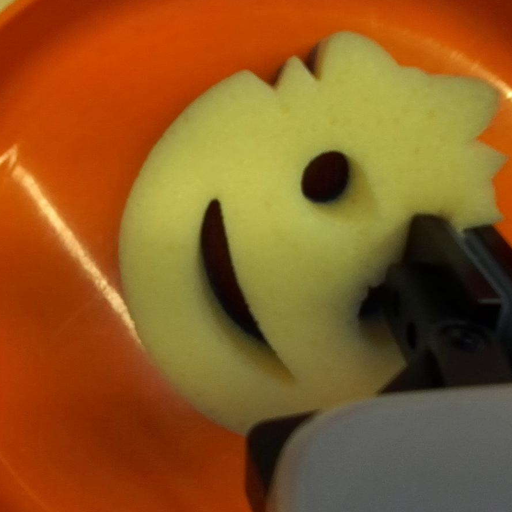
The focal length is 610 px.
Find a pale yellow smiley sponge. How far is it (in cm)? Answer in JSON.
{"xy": [292, 356], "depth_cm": 16.6}
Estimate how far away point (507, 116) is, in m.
0.176
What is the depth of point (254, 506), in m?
0.097
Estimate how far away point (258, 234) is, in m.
0.159
